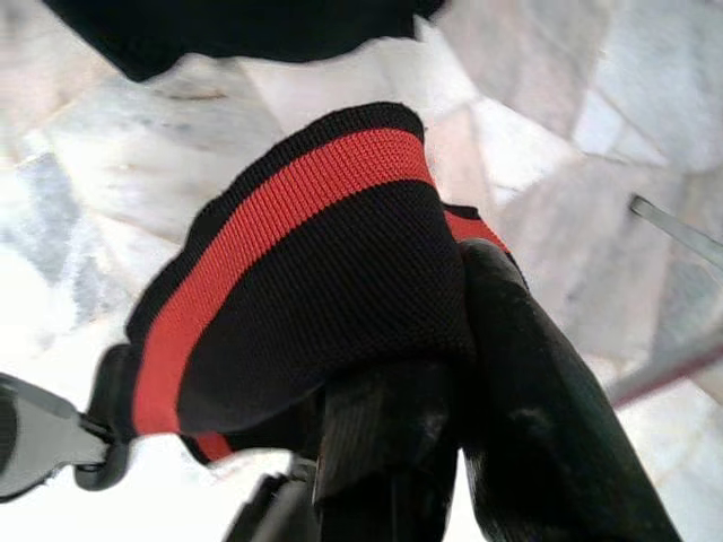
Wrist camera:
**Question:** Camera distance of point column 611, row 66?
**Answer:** ~80.4 cm

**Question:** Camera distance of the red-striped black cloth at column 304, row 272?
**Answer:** ~6.6 cm

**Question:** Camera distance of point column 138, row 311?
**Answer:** ~10.5 cm

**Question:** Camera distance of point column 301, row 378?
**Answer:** ~6.3 cm

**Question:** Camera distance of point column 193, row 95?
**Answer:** ~71.9 cm

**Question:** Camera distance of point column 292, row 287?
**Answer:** ~6.7 cm

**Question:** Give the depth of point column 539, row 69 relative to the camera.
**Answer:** ~78.2 cm

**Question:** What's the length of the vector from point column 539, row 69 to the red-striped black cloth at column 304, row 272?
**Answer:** ~85.0 cm

